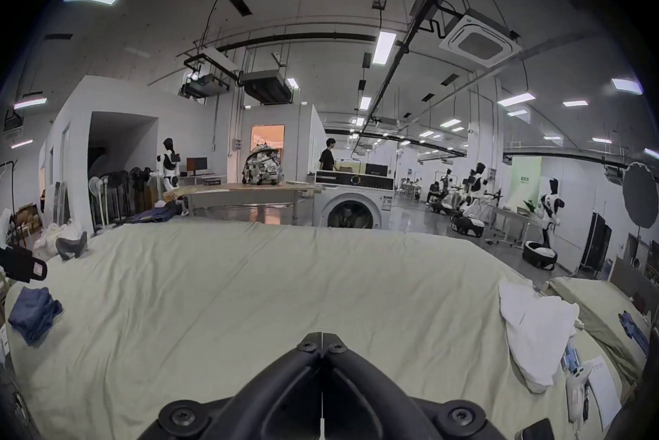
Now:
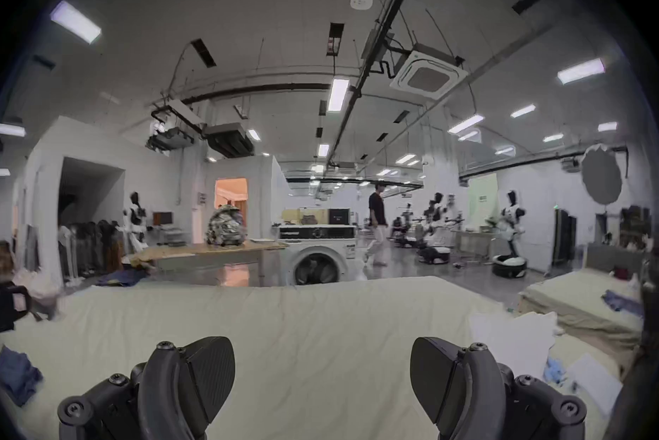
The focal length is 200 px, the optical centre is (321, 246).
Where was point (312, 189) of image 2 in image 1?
[350, 143]
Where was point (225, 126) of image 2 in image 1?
[262, 72]
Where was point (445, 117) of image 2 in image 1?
[495, 88]
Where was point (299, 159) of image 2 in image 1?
[339, 111]
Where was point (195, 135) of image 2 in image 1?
[231, 82]
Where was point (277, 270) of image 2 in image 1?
[311, 215]
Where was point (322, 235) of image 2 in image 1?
[360, 183]
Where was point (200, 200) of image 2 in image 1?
[235, 146]
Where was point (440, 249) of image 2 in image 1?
[474, 221]
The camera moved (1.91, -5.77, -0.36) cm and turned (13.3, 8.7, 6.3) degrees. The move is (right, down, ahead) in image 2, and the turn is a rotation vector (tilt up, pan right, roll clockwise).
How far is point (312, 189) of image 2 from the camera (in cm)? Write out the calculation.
Match in image 1: (350, 143)
Lens distortion: too large to triangulate
Depth ≈ 809.9 cm
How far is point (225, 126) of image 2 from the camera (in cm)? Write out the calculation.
Match in image 1: (262, 72)
Lens distortion: too large to triangulate
Depth ≈ 437.1 cm
